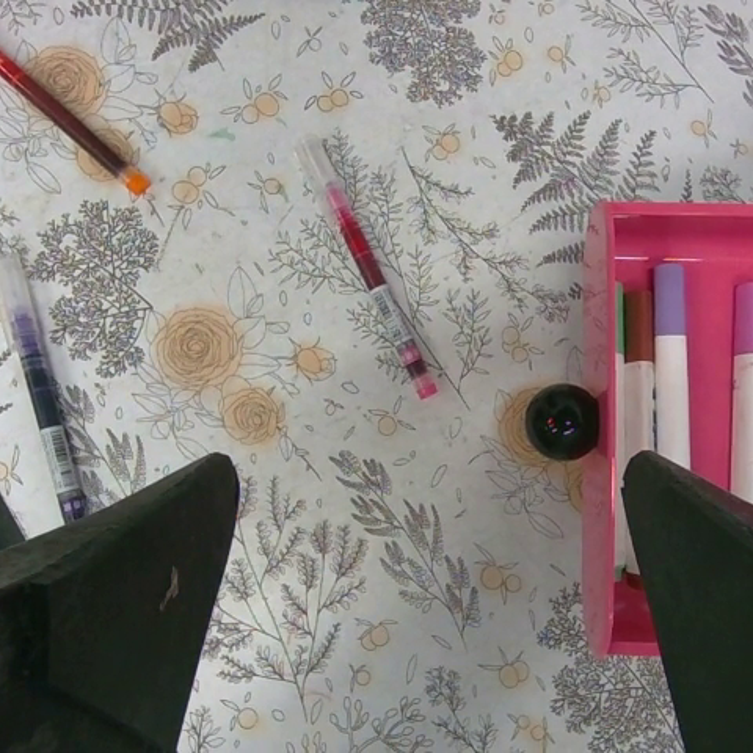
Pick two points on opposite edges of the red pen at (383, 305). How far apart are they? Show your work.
Actual size ≈ 14.0 cm
Edges: (306, 140), (427, 397)
Size in the image = √((427 - 306)² + (397 - 140)²) = 284 px
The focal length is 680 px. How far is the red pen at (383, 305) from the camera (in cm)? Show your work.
Depth = focal length × actual size / size in the image = 680 × 14.0 / 284 = 33.5 cm
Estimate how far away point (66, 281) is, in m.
0.319
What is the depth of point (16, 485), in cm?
30.6
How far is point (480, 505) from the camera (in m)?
0.333
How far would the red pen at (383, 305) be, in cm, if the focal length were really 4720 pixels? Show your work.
Depth = focal length × actual size / size in the image = 4720 × 14.0 / 284 = 232.7 cm
